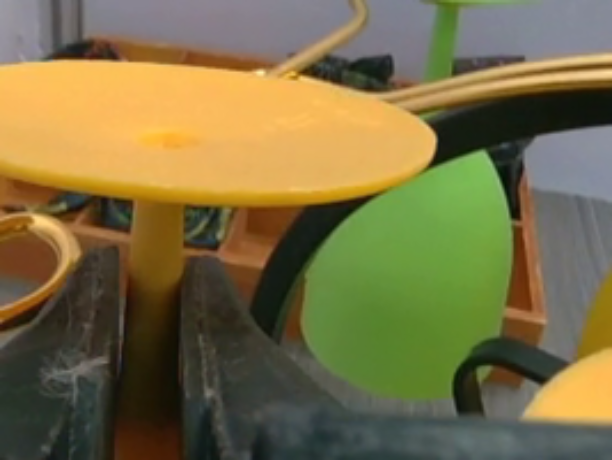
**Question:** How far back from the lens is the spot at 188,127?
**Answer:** ~122 mm

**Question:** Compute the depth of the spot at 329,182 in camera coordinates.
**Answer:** ~102 mm

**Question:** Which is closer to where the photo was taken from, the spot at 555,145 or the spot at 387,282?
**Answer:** the spot at 387,282

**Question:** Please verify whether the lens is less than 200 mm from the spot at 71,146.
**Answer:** yes

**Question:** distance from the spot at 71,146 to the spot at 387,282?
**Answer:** ~233 mm

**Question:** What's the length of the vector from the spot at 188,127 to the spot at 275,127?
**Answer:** ~13 mm

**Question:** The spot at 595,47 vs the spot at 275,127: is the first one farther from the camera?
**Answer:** yes

